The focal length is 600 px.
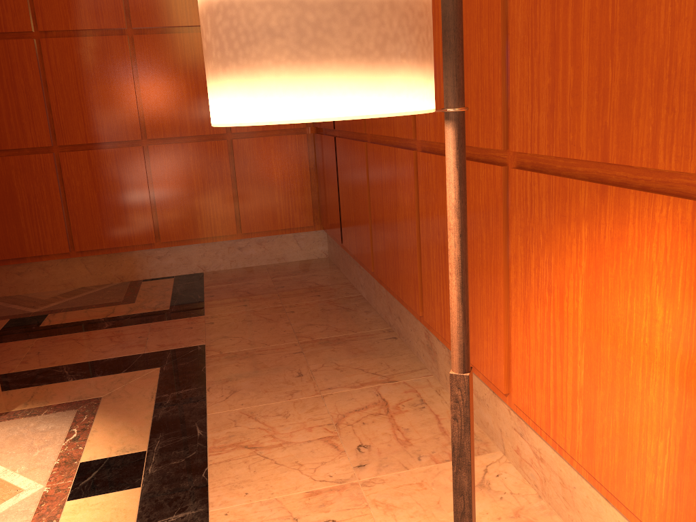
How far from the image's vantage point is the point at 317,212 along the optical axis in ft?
16.4

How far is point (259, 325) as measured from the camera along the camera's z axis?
360 cm

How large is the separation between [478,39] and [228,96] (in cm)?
137

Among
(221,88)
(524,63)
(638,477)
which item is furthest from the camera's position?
(524,63)

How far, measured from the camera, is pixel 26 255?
4501 millimetres

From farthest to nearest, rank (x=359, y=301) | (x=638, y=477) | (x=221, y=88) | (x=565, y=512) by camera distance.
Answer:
(x=359, y=301)
(x=565, y=512)
(x=638, y=477)
(x=221, y=88)

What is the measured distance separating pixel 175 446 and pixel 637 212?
1.89 metres

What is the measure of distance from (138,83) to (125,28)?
15.3 inches

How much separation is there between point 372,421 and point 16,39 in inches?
145

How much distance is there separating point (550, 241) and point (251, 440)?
142cm

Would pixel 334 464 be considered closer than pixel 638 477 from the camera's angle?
No

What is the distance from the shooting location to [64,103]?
4.36 m

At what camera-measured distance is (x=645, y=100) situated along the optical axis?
1208mm

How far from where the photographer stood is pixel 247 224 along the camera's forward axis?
4846 millimetres

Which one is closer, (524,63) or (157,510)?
(524,63)

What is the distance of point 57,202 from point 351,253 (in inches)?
88.4

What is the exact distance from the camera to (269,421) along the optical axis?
2.48m

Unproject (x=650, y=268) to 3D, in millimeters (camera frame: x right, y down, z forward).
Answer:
(626, 66, 1246)

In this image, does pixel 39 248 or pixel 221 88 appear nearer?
pixel 221 88

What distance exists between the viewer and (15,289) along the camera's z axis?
458cm

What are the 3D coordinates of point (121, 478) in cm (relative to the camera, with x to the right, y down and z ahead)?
(-81, 87, 216)

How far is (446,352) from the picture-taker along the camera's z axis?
2.61m

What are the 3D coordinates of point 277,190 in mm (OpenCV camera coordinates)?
(-566, -372, 4848)
